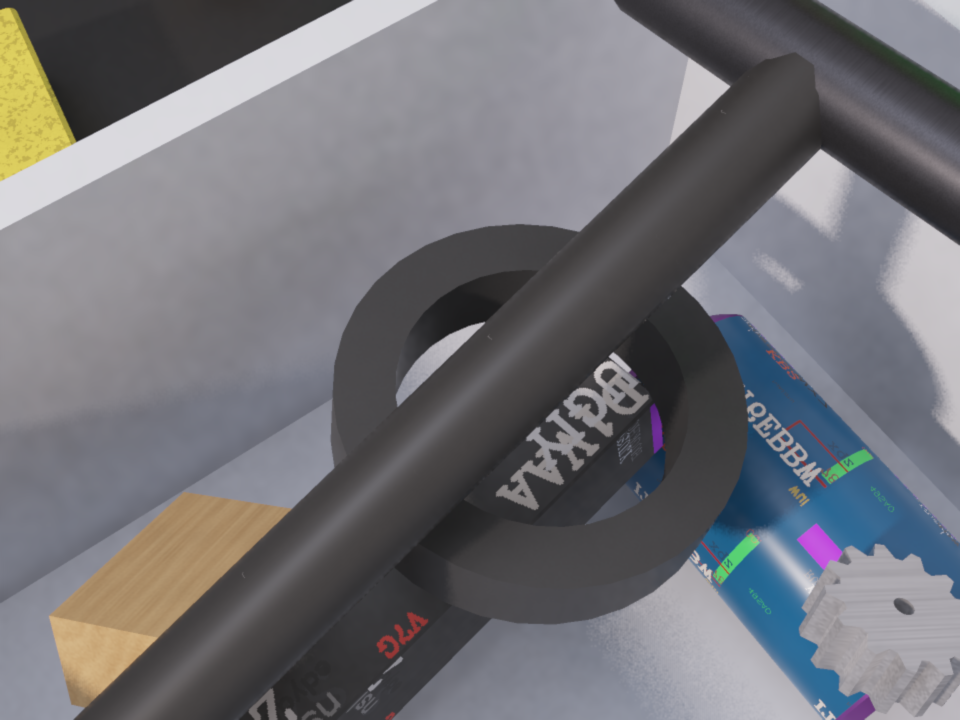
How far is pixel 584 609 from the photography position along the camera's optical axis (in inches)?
11.95

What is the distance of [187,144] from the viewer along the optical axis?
0.299 metres

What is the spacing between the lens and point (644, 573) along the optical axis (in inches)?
11.57

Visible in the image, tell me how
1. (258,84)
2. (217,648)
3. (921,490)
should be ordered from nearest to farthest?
1. (217,648)
2. (258,84)
3. (921,490)

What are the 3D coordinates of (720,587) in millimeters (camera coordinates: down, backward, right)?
(70, -381, 74)

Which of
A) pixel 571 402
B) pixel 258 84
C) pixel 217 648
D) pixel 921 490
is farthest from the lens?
pixel 921 490

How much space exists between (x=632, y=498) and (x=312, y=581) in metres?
0.193

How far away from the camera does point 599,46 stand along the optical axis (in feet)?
1.249

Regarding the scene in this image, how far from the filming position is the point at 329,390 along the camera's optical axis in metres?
0.443

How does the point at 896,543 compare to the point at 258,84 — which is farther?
the point at 896,543

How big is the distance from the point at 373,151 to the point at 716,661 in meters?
0.198

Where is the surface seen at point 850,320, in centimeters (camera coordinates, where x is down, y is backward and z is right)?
(-1.4, -42.3, 12.7)

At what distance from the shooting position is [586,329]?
268mm

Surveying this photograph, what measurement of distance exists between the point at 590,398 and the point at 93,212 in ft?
0.470

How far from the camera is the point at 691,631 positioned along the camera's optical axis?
0.408 m

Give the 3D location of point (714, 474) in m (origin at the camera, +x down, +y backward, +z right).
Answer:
(0.029, -0.310, 0.059)

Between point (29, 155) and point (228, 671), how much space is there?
0.266 metres

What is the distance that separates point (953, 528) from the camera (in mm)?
426

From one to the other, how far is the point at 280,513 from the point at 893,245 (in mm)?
203

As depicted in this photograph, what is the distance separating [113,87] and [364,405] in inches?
10.93

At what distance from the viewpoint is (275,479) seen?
43.4 cm

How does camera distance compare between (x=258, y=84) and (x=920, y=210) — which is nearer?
(x=920, y=210)
